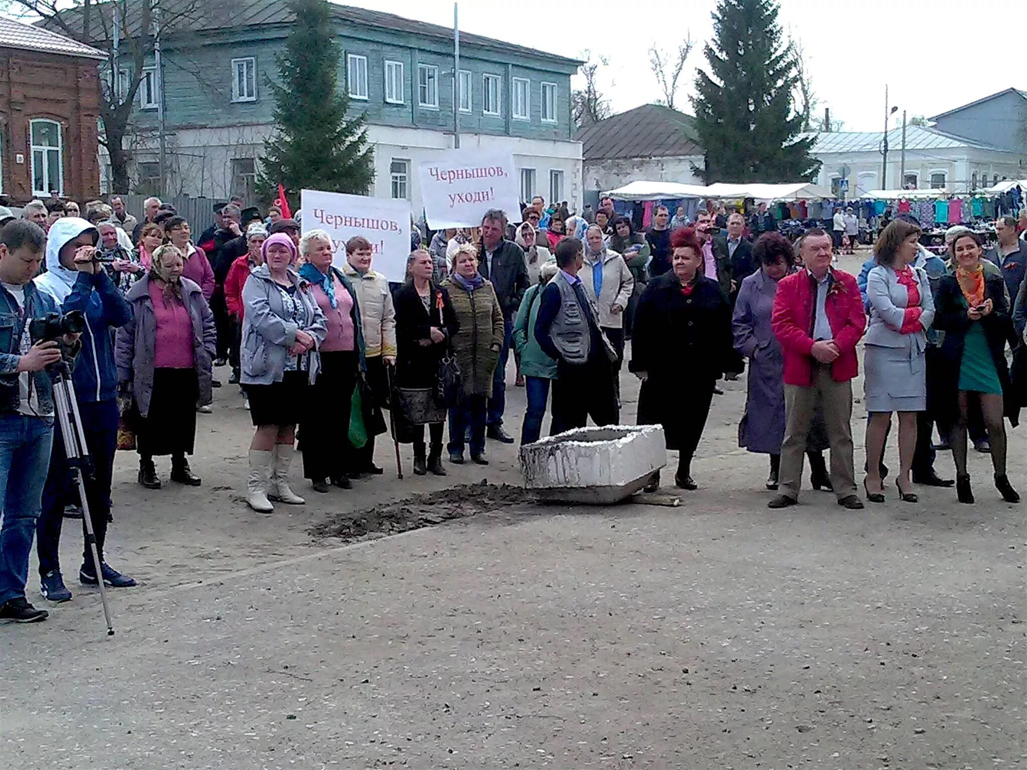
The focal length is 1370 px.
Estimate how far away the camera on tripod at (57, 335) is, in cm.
693.4
